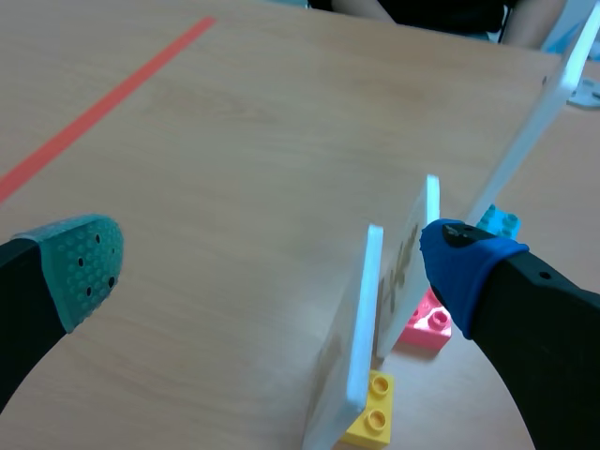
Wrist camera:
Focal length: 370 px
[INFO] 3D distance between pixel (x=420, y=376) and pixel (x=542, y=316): 15.7 centimetres.
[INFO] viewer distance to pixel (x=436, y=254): 10.6 centimetres.
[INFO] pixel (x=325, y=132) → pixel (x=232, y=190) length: 11.3 centimetres.
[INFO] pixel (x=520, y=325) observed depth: 7.7 centimetres.
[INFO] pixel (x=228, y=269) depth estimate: 24.8 centimetres.
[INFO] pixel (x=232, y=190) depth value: 29.5 centimetres.
